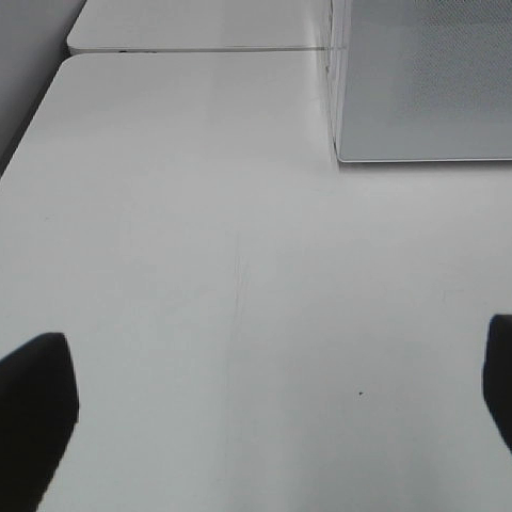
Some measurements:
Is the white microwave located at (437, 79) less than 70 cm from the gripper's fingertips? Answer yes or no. yes
